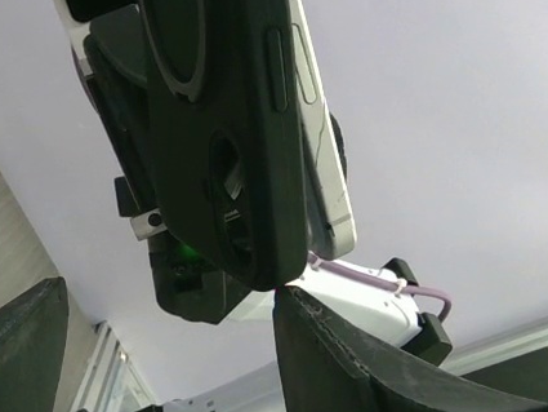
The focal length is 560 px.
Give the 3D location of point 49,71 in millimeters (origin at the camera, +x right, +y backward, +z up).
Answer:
(-323, -763, 194)

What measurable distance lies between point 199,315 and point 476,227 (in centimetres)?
64.7

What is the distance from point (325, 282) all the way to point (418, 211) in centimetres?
48.7

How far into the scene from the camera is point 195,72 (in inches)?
5.16

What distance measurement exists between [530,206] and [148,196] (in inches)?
30.96

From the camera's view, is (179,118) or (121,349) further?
(121,349)

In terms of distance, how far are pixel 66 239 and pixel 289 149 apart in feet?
2.592

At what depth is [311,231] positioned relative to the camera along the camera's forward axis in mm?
148

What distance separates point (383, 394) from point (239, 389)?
0.533 meters

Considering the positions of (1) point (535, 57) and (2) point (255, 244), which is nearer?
(2) point (255, 244)

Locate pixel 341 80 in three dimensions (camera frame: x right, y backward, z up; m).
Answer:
(0.089, -0.815, 0.176)

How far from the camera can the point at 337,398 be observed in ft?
0.293

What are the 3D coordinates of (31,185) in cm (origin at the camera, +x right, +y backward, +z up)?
(-37.0, -80.2, 3.2)

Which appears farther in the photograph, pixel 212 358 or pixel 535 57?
pixel 212 358

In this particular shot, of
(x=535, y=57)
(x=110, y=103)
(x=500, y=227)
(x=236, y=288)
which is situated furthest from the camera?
(x=500, y=227)

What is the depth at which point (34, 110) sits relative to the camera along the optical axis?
0.775m

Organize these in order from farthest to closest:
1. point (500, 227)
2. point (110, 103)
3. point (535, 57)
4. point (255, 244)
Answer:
point (500, 227), point (535, 57), point (110, 103), point (255, 244)

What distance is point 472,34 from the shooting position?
815 millimetres

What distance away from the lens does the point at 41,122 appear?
782mm

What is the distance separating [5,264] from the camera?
2.237 ft

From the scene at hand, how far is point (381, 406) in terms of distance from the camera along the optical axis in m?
0.073

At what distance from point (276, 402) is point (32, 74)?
1.831 ft

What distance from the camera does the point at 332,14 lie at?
2.581ft
